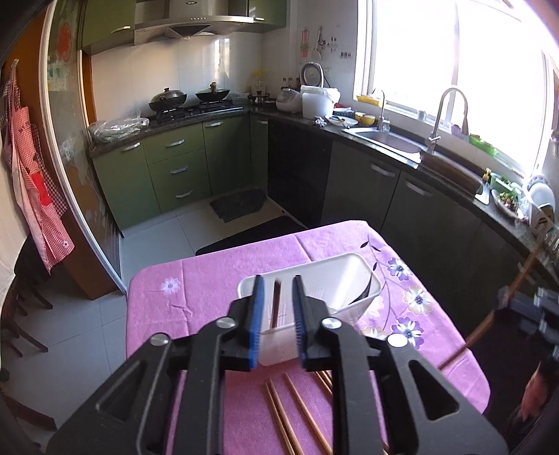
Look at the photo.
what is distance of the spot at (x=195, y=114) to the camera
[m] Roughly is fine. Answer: ~1.37 m.
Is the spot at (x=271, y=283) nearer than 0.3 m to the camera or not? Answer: Yes.
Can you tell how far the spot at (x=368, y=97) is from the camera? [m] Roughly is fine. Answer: ~1.22 m.
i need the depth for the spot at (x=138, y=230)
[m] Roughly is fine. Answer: ~1.56 m.
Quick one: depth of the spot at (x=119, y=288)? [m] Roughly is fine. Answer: ~1.09 m.
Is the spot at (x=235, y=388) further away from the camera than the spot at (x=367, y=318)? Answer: No.
